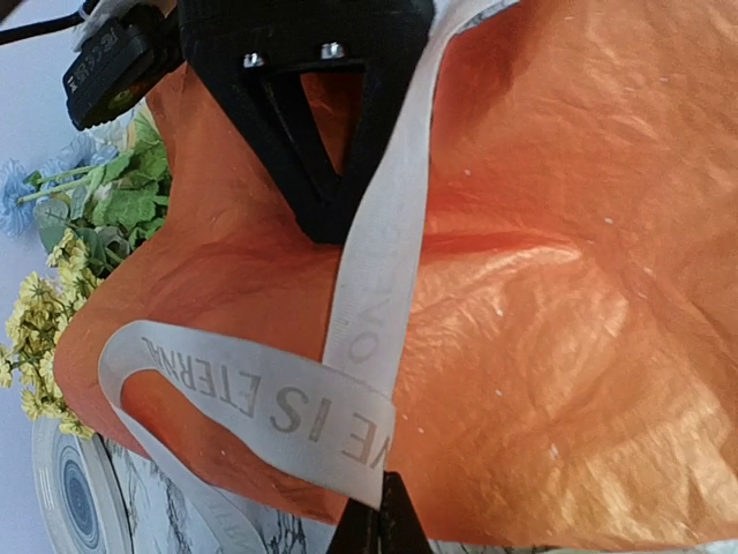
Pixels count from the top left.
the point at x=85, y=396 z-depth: 6 inches
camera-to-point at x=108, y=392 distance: 5 inches
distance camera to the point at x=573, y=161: 4 inches
